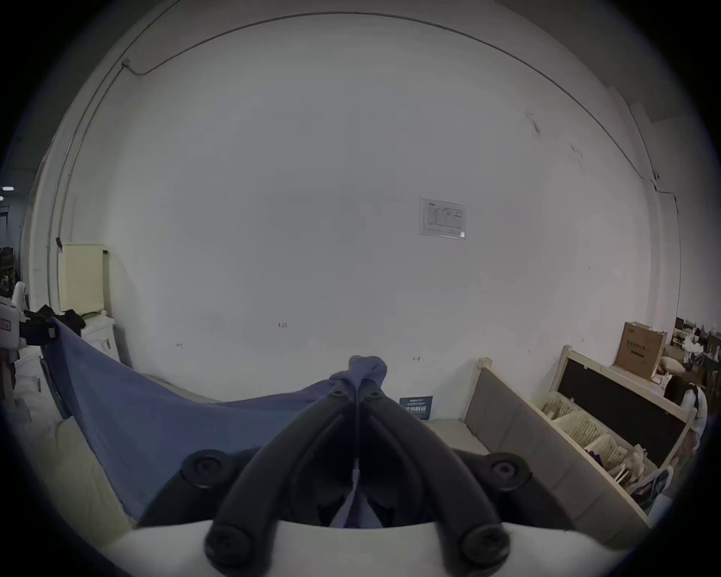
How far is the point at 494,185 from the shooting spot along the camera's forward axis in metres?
0.856

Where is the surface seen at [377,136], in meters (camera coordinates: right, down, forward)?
(0.076, -0.682, 0.800)

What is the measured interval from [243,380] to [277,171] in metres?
0.990

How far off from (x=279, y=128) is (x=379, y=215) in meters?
0.644

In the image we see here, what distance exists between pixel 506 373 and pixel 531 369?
234mm

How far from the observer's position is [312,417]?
7.2cm

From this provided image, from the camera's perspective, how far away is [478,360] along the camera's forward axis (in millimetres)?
958

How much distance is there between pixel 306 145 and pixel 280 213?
330 mm

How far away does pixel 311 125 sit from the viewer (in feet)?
2.541

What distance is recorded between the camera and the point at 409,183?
0.838 metres

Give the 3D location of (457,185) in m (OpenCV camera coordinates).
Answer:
(0.448, -0.478, 0.849)

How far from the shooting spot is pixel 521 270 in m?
0.922

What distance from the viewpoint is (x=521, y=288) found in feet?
3.064

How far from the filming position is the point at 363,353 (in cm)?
91.0

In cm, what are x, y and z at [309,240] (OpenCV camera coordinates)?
(-20.6, -19.9, 84.3)

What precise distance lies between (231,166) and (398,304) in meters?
1.005

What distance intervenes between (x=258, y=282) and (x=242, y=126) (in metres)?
0.800

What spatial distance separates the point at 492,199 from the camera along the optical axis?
2.839ft
